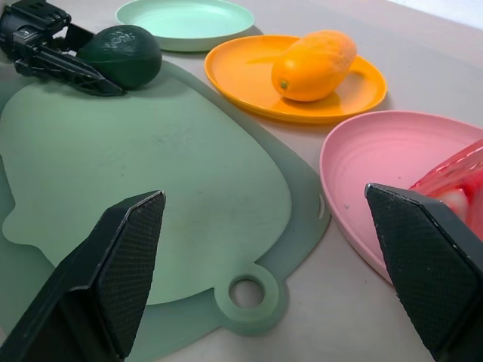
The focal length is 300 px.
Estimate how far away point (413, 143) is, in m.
0.24
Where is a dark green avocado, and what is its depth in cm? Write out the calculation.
Pixel: (124, 52)
Endpoints: (107, 77), (142, 28)
Apparent size = sqrt((142 - 107)^2 + (77 - 28)^2) = 60 px
Physical size ≈ 5.5 cm
Depth = focal length * physical size / apparent size = 300 * 5.5 / 60 = 27.5 cm
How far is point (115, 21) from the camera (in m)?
0.43
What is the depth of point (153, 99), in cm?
28.2
